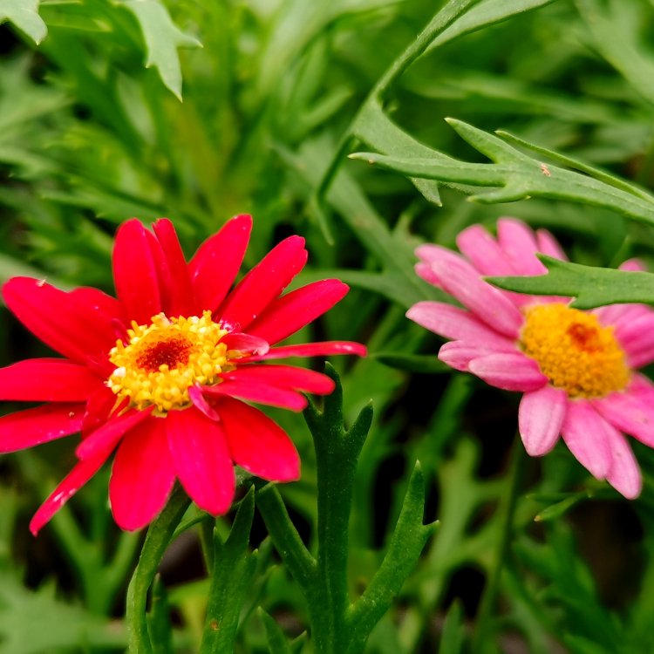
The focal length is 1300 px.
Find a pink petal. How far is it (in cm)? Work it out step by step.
Location: (311, 350)
Opposite edges: (240, 359), (364, 346)
Span in pixels = sqrt((364 - 240)^2 + (359 - 346)^2) = 125 px
Physical span ≈ 1.4 cm
Depth = focal length * physical span / span in pixels = 1300 * 1.4 / 125 = 14.6 cm
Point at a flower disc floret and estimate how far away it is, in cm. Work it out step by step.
Location: (168, 361)
Opposite edges: (109, 387), (227, 332)
Span in pixels = sqrt((227 - 109)^2 + (387 - 332)^2) = 130 px
Physical span ≈ 1.6 cm
Depth = focal length * physical span / span in pixels = 1300 * 1.6 / 130 = 16.0 cm
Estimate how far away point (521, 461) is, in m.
0.19
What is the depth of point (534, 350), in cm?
18.0
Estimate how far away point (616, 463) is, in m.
0.16
